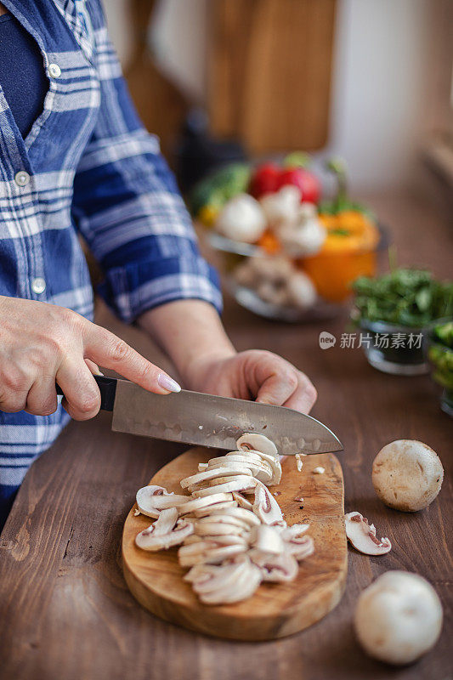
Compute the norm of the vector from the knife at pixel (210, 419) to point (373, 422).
179 mm.
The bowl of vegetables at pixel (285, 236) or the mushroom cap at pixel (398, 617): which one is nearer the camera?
The mushroom cap.
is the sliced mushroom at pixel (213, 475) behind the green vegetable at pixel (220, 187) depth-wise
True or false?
False.
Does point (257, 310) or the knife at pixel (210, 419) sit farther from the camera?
Point (257, 310).
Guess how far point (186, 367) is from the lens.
910 mm.
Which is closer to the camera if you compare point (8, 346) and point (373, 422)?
Point (8, 346).
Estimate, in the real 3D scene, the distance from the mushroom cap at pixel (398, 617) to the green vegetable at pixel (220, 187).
848 mm.
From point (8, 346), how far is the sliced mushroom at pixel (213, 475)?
183 mm.
